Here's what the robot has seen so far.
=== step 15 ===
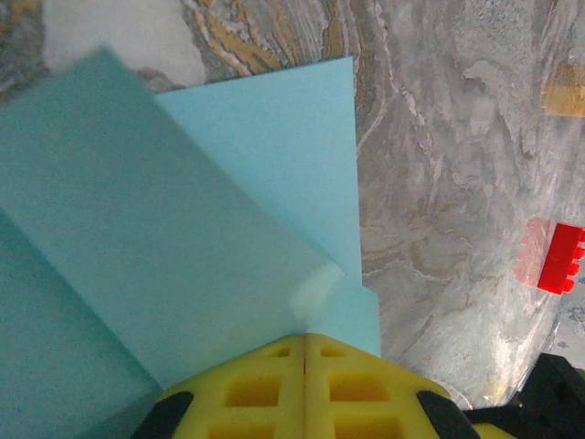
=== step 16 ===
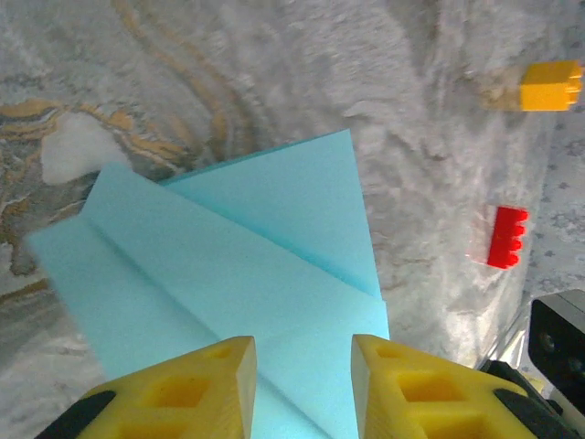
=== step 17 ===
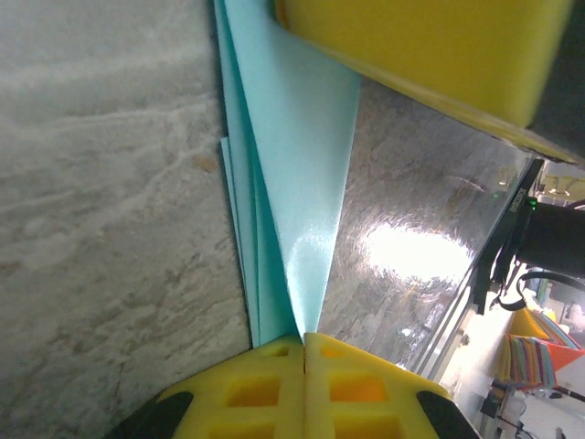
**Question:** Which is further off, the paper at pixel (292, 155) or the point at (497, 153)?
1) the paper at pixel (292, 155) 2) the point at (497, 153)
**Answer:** 2)

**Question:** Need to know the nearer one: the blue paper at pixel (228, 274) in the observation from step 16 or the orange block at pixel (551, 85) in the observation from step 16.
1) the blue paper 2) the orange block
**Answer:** 1)

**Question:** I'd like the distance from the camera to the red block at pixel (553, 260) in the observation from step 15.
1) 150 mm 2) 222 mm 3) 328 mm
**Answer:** 3)

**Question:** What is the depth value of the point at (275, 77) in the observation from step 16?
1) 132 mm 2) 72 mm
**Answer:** 1)

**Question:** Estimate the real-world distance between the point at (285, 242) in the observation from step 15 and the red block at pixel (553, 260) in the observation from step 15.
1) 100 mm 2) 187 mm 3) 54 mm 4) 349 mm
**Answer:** 4)

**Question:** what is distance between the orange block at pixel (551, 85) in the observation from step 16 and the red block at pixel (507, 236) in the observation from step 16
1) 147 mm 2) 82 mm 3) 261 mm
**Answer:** 1)

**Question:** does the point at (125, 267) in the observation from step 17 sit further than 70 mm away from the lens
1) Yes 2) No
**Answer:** 2)

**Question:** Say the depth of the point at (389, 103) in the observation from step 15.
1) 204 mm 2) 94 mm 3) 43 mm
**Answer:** 2)

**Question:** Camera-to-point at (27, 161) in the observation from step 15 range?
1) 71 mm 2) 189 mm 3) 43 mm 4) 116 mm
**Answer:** 3)

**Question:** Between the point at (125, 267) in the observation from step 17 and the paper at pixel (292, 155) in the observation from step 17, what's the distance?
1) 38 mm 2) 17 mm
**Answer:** 1)

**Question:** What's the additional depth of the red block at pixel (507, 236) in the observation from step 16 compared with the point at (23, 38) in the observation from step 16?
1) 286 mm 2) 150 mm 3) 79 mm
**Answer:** 1)

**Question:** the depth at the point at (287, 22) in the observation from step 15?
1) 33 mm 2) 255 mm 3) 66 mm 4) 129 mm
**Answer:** 3)

